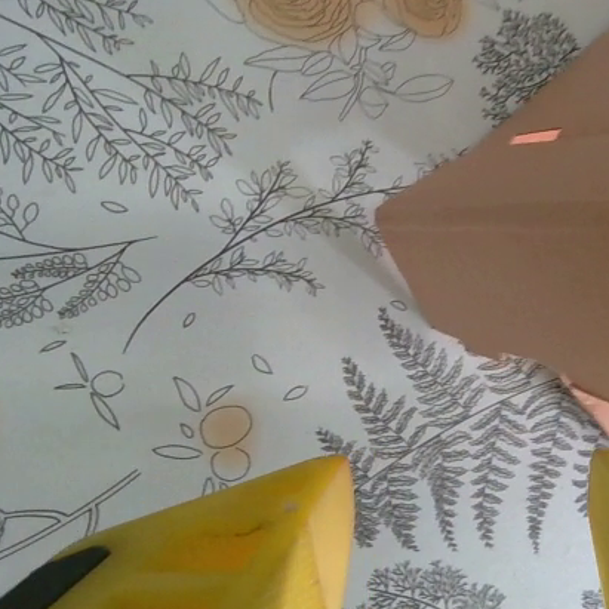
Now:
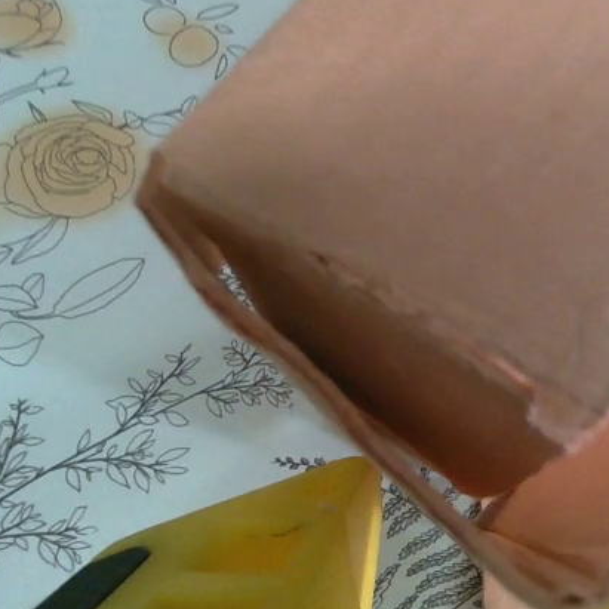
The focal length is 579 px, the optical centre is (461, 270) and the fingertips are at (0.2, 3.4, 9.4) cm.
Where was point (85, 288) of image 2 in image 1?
[417, 84]
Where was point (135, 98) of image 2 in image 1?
out of view
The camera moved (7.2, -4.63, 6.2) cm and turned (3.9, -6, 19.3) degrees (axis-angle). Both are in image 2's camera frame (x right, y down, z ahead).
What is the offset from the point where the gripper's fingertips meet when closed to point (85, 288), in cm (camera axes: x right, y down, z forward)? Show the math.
In image 1: (417, 84)
Lens distortion: small
Corrected for the turn = (417, 84) rotated by (-3.9, 6, -19.3) degrees = (426, 141)
Disparity in x = 426 - 85 = 341 px
Pixels from centre = 426 - 461 = -35 px
Depth = (focal length * move right - pixels from centre * move ahead) / disparity = (579 * 7.2 - (-35) * 6.2) / 341 = (4168.8 - (-217)) / 341 = 4385.8 / 341 = 12.9 cm
Right of the camera = (x - centre x) * depth / focal length = (85 - 461) * 12.9 / 579 = -8.4 cm
Down from the camera = (y - centre y) * depth / focal length = (288 - 270) * 12.9 / 579 = 0.4 cm
Offset = (right, down, depth) - fingertips = (-8.4, 0.4, 12.9) - (0.2, 3.4, 9.4) = (-8.6, -3.0, 3.5) cm
If I closed now, would that point be between the fingertips? no
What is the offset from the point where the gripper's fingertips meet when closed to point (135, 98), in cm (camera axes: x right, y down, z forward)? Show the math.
In image 1: out of view, so can't triangulate
Depth by eye: about 14.2 cm
Right of the camera = (x - centre x) * depth / focal length = (135 - 461) * 14.2 / 579 = -8.0 cm
Down from the camera = (y - centre y) * depth / focal length = (98 - 270) * 14.2 / 579 = -4.2 cm
Offset = (right, down, depth) - fingertips = (-8.0, -4.2, 14.2) - (0.2, 3.4, 9.4) = (-8.2, -7.6, 4.8) cm
If I closed now, would that point be between the fingertips? no
